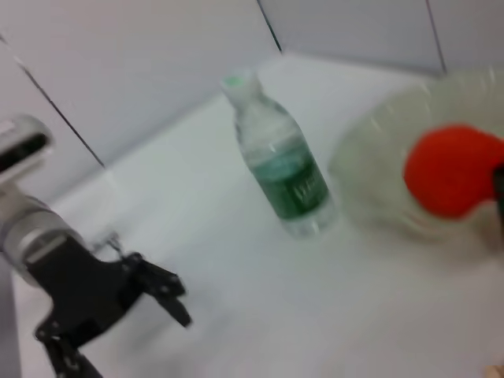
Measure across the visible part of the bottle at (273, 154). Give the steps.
True span: about 5.8 cm
Opposite edges: (248, 166), (305, 139)
Span in the image = sqrt((305 - 248)^2 + (166 - 139)^2) = 63 px
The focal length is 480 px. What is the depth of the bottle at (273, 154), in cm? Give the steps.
Distance = focal length * true span / span in the image = 480 * 5.8 / 63 = 44.2 cm
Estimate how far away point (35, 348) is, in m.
0.561
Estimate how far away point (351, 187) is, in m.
0.451
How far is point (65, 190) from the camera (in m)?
0.870
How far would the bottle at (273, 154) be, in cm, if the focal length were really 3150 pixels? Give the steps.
Distance = focal length * true span / span in the image = 3150 * 5.8 / 63 = 290.0 cm
